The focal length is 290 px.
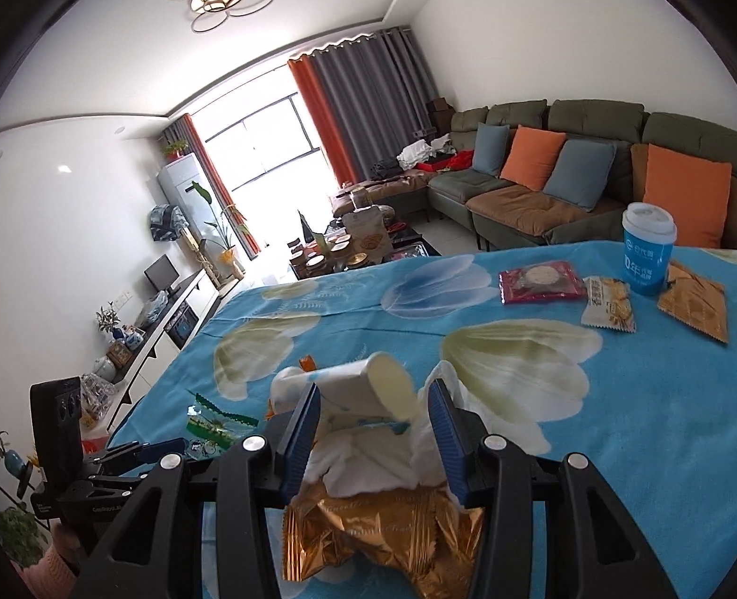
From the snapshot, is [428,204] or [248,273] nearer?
[428,204]

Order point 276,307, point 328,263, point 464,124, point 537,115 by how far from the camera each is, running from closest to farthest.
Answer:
point 276,307
point 328,263
point 537,115
point 464,124

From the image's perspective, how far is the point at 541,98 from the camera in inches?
55.02

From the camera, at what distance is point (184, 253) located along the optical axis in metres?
2.87

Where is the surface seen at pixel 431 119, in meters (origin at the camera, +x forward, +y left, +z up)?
(2.990, -0.749, 2.209)

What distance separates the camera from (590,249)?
0.822ft

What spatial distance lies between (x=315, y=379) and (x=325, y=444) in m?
0.04

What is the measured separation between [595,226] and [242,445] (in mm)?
1239

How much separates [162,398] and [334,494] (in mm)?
343

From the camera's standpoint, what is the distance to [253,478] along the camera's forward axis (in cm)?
6.2

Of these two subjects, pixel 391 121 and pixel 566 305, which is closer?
pixel 566 305

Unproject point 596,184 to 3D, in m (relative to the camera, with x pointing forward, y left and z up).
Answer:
(0.926, -1.013, 0.540)

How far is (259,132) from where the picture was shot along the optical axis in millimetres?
3264

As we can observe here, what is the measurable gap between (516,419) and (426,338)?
11.1cm

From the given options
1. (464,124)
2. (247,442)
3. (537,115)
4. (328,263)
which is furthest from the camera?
(464,124)

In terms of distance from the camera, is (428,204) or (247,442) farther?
(428,204)

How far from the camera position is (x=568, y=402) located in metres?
0.15

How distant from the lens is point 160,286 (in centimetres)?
225.0

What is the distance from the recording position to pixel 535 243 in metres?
1.00

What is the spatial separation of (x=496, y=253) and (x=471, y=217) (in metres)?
1.43

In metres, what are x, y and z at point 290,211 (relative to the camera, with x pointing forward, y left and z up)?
(3.945, 1.125, 1.270)

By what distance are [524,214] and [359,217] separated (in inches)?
28.43

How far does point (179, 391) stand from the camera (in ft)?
1.04
